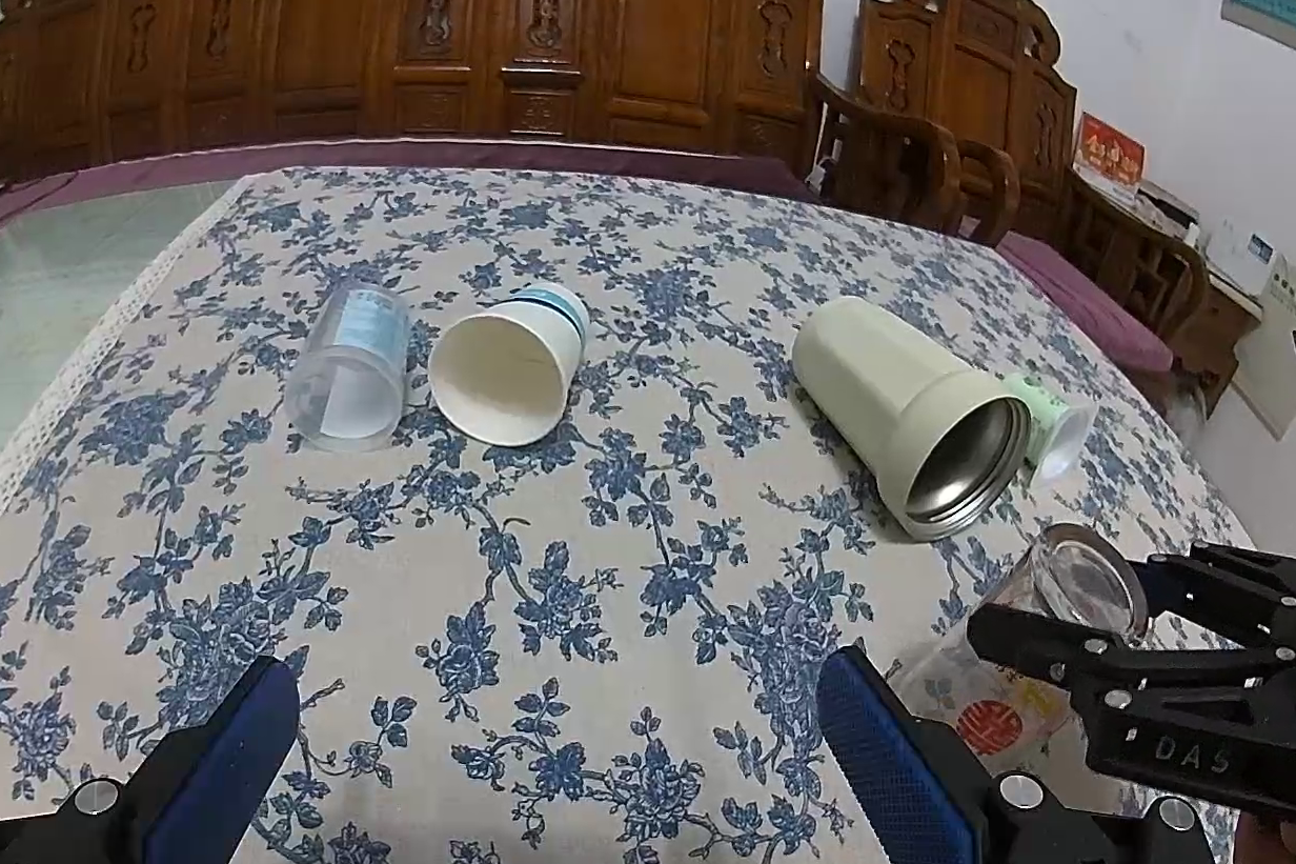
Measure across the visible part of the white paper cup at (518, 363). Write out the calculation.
Actual size ~ 6.7 cm
Edges: (440, 337), (571, 382)
Size in the image = sqrt((571 - 440)**2 + (382 - 337)**2) = 139 px
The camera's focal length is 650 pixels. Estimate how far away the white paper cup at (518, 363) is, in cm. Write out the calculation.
Depth = focal length * actual size / size in the image = 650 * 6.7 / 139 = 31.3 cm
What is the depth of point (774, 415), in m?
0.370
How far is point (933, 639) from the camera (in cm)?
25.9
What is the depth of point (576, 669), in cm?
23.9
